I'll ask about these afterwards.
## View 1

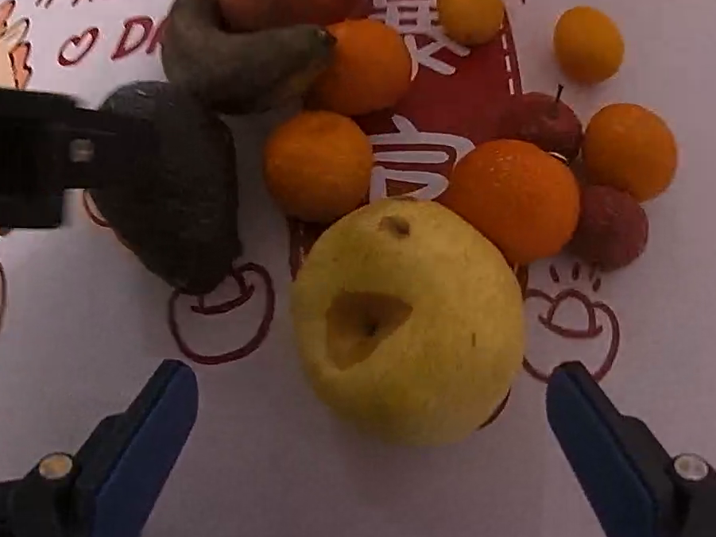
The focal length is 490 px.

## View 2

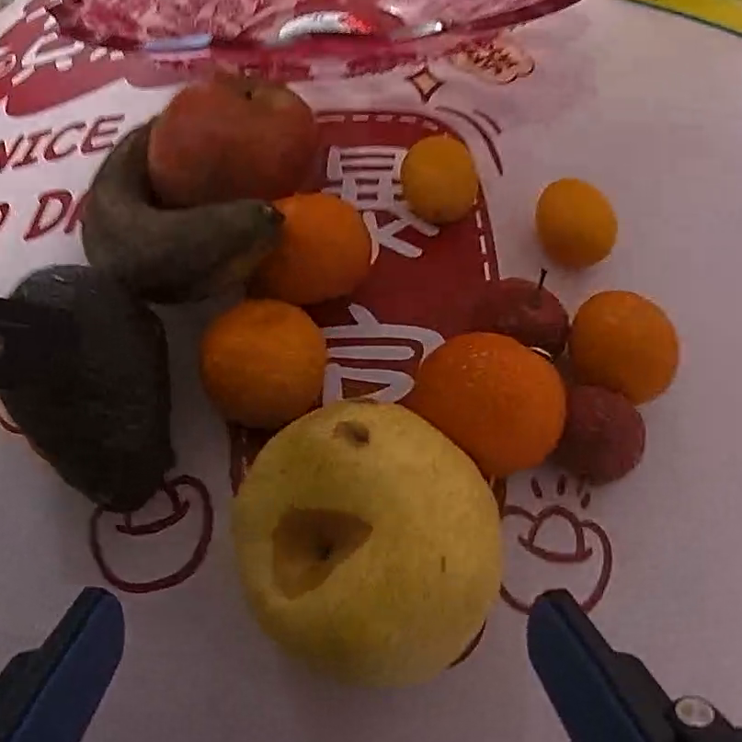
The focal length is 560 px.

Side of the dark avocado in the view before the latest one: left.
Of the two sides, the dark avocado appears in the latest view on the left.
